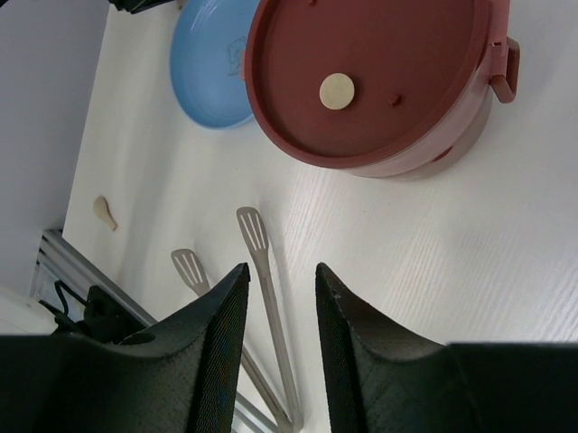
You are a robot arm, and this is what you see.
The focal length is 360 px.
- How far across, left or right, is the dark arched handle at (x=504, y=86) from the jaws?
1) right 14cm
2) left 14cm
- 1
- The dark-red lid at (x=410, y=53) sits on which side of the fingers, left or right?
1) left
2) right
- 2
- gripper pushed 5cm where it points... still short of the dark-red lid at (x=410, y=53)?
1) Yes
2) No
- 1
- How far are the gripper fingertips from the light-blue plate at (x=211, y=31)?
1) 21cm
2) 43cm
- 2
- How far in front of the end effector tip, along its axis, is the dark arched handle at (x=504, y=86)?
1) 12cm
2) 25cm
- 1
